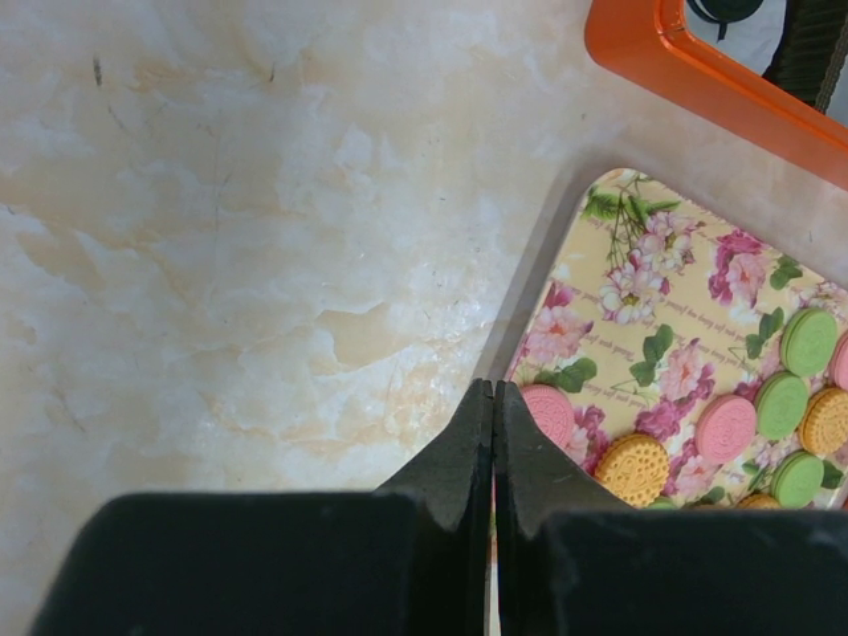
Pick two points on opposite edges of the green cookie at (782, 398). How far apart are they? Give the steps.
Real span ≈ 4.3 cm
Edges: (764, 436), (794, 377)
Span in the image = √((794 − 764)² + (436 − 377)²) = 66 px
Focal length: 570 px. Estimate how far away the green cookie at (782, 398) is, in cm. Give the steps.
Depth = focal length × real span / span in the image = 570 × 4.3 / 66 = 37.1 cm
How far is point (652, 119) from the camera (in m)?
0.29
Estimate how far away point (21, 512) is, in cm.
21.9
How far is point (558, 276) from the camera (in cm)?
28.4
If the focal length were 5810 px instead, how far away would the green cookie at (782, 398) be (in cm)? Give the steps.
Depth = focal length × real span / span in the image = 5810 × 4.3 / 66 = 378.5 cm
